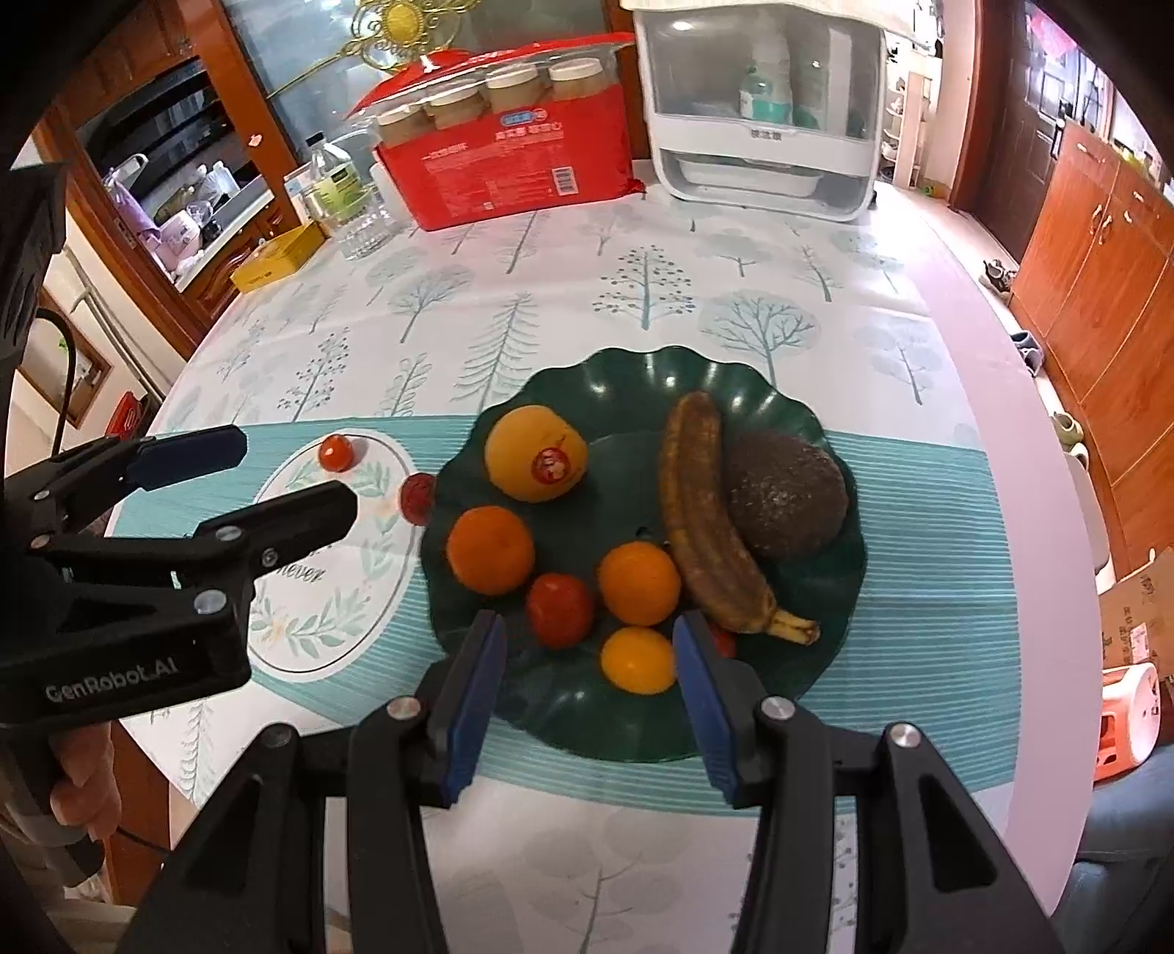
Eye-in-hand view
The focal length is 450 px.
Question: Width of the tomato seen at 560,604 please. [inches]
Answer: Best guess: 1.3 inches.

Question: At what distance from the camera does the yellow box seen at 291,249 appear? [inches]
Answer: Its depth is about 20.9 inches.

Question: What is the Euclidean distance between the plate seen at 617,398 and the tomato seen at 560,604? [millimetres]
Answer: Roughly 141 millimetres.

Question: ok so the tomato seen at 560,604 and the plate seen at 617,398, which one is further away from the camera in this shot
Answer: The plate is deeper.

